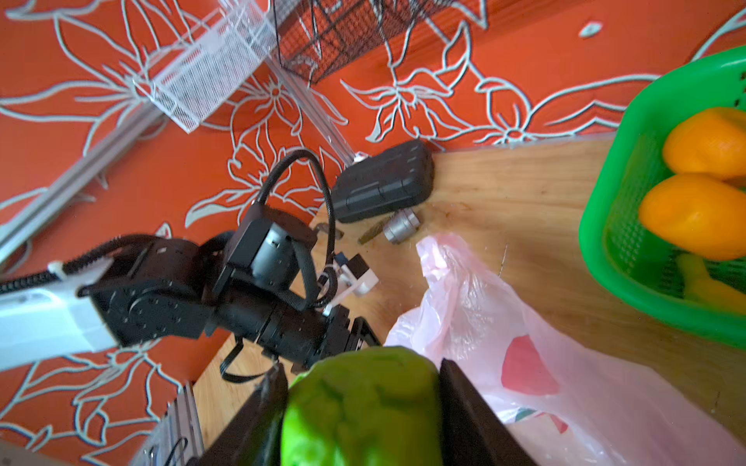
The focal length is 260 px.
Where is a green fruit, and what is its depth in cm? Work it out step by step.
Pixel: (363, 405)
Edge pixels: (287, 406), (440, 406)
Size in pixels = 440 − 287 = 153 px
Real size ≈ 4.4 cm
Distance = focal length × real size ÷ size in pixels = 260 × 4.4 ÷ 153 = 7.5 cm
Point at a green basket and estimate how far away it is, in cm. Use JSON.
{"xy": [628, 258], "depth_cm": 25.4}
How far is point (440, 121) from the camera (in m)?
0.581
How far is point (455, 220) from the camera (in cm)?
45.7
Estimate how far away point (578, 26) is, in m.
0.338
